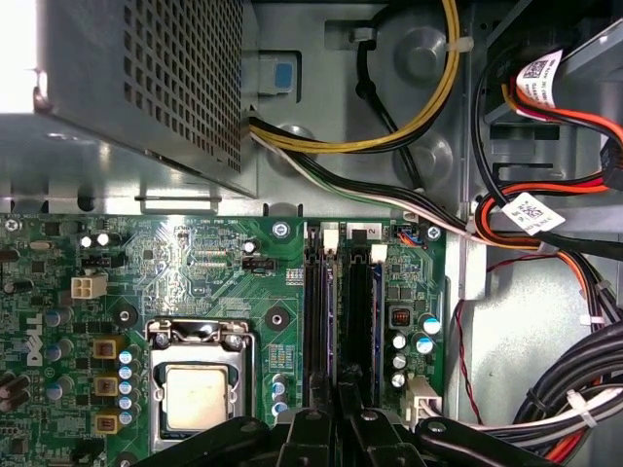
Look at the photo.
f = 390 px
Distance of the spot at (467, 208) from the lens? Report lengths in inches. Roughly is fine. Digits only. 7
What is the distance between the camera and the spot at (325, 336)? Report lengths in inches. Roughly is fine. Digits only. 6
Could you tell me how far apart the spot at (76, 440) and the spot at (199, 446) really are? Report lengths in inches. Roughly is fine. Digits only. 6
